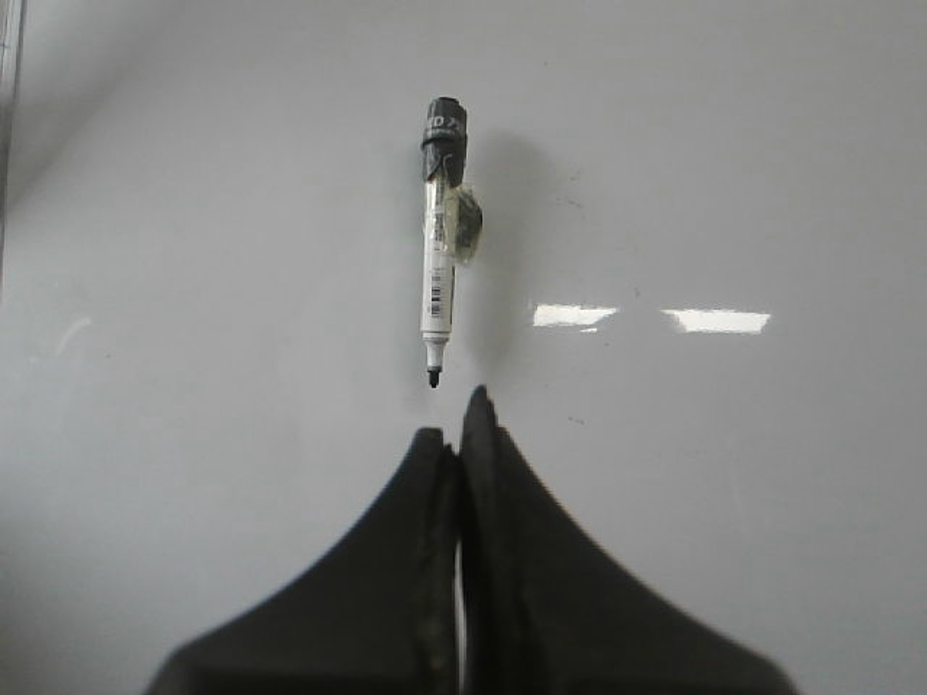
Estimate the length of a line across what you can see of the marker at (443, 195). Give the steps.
True size ≈ 12.8 cm
Opposite edges: (442, 368), (444, 97)
Size in the image = √((444 − 442)² + (368 − 97)²) = 271 px
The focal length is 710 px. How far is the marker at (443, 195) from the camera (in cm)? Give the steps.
Depth = focal length × true size ÷ size in the image = 710 × 12.8 ÷ 271 = 33.5 cm
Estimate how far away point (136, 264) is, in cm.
37.2
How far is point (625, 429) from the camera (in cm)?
35.0
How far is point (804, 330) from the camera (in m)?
0.349
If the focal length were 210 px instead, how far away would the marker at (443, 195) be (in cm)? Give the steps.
Depth = focal length × true size ÷ size in the image = 210 × 12.8 ÷ 271 = 9.9 cm
